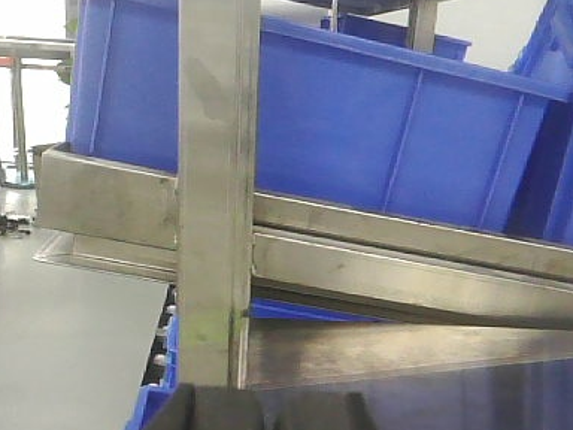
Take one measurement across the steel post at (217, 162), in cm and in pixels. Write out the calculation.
Actual span ~ 6.1 cm
Edge pixels: (179, 162), (254, 162)
Apparent span = 254 - 179 = 75 px
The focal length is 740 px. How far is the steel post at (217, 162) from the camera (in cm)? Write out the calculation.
Distance from the camera = focal length * actual span / apparent span = 740 * 6.1 / 75 = 60.2 cm
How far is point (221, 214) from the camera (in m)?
0.61
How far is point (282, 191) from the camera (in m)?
0.71
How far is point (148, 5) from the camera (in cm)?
66.2
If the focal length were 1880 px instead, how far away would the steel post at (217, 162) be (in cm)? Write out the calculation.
Distance from the camera = focal length * actual span / apparent span = 1880 * 6.1 / 75 = 152.9 cm
